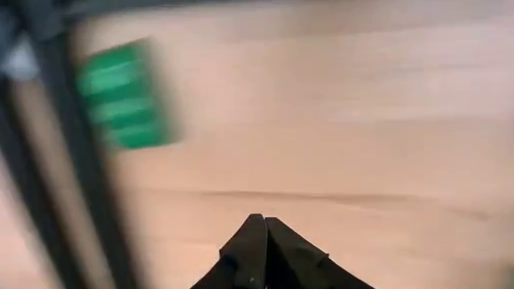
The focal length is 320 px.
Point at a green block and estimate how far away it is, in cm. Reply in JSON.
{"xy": [118, 89], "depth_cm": 17.9}
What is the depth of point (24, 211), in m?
0.245
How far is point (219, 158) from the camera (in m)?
0.209
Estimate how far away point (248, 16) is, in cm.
16.4
